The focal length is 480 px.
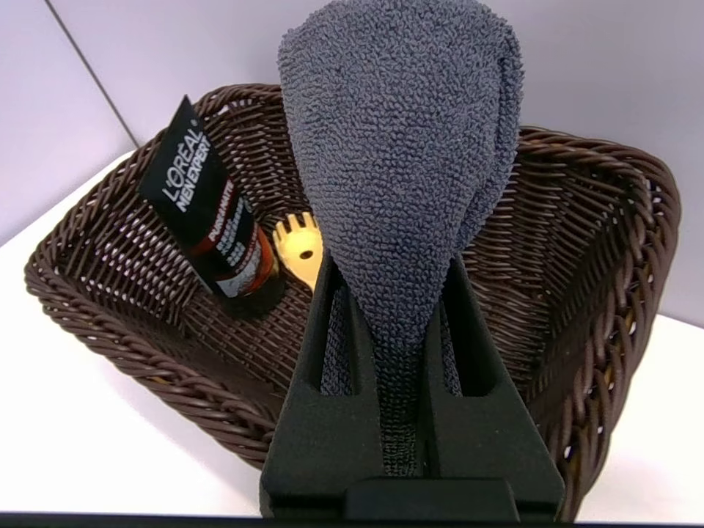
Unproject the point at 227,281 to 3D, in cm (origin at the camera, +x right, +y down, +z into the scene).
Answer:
(-8.0, 1.2, 30.4)

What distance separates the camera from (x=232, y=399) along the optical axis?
0.642 ft

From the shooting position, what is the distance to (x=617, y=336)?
0.167 m

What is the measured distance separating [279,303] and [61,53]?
0.329 m

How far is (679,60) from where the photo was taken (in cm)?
18.8

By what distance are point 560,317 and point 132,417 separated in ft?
0.904

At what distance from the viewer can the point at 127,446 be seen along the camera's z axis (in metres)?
0.299

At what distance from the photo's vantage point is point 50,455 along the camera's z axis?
0.991 ft

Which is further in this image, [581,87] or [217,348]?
[217,348]

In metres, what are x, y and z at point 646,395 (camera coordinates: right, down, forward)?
(0.157, 0.070, 0.256)

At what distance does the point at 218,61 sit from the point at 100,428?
27.0 centimetres

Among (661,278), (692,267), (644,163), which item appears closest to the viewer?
(661,278)

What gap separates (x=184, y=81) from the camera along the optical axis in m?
0.392

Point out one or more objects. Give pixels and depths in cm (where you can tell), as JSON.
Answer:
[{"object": "dark cone-shaped bottle", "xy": [207, 204], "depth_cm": 27.4}, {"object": "dark grey rolled cloth", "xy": [397, 146]}, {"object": "yellow pasta spoon", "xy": [298, 246], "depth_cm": 36.1}]

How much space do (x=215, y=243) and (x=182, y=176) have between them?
44 millimetres

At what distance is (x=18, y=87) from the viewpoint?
1.384 feet

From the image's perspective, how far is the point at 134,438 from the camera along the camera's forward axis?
0.993 ft

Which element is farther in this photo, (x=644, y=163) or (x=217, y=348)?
(x=217, y=348)
